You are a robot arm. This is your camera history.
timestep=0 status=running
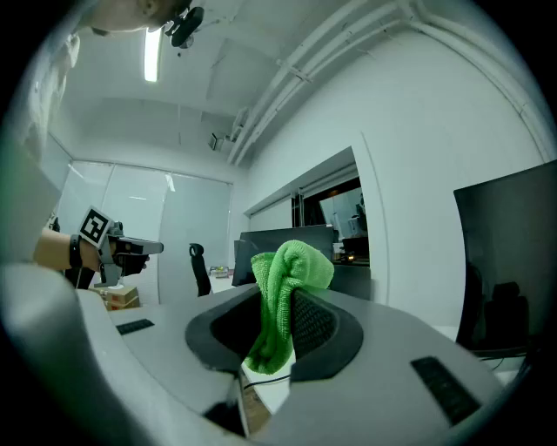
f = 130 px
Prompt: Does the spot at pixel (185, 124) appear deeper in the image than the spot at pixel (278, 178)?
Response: yep

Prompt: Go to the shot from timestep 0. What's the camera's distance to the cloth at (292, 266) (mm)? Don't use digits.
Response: ninety-two millimetres

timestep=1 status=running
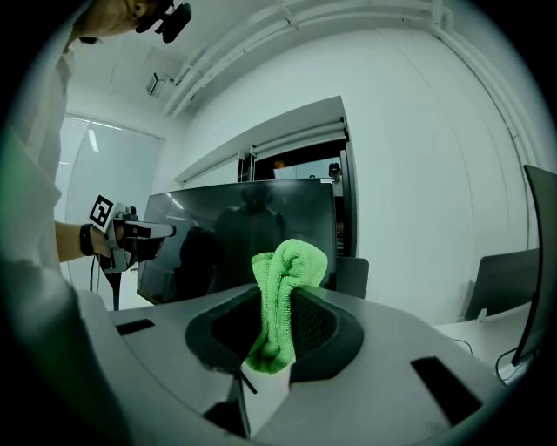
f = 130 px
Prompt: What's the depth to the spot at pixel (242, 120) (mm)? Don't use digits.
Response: eight hundred fifty-five millimetres

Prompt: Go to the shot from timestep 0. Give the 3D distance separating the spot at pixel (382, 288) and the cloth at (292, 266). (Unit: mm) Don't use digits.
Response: seven hundred forty-three millimetres

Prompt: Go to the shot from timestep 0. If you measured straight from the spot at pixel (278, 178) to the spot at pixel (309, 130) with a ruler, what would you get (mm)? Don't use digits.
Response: six hundred fifty-four millimetres

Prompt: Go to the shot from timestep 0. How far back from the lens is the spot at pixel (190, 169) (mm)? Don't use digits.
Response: two thousand seventy-two millimetres

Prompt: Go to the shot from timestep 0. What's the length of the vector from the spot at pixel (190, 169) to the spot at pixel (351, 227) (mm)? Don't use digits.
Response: two thousand six hundred sixty millimetres

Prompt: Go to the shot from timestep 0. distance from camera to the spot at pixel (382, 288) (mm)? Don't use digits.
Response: five hundred twenty-three millimetres

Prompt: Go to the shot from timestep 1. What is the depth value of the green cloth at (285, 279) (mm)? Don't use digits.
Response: eighty-six millimetres

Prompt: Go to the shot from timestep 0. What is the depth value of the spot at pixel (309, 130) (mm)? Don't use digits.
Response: one thousand one hundred fifty-nine millimetres

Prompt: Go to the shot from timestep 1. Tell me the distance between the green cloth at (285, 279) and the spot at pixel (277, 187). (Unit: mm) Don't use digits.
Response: two hundred thirty-two millimetres

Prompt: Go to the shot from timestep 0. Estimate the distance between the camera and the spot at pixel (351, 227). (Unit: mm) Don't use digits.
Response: one thousand fifty-three millimetres

